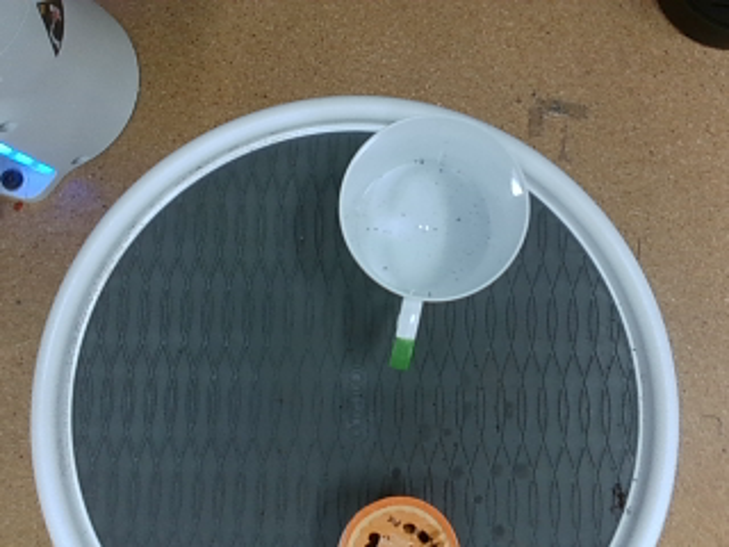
> Let me know the depth of the surface at [135, 206].
1: 57 millimetres
2: 339 millimetres
3: 187 millimetres
4: 104 millimetres
2
> Report the point-to-point distance between the surface at [171, 165] and the surface at [661, 99].
1: 729 millimetres
2: 379 millimetres
2
> Of the surface at [308, 28] and the surface at [579, 213], which lies nearer to the camera?
1: the surface at [308, 28]
2: the surface at [579, 213]
2
> Quick one: depth of the surface at [661, 99]?
1: 297 millimetres
2: 534 millimetres
3: 165 millimetres
4: 92 millimetres
2
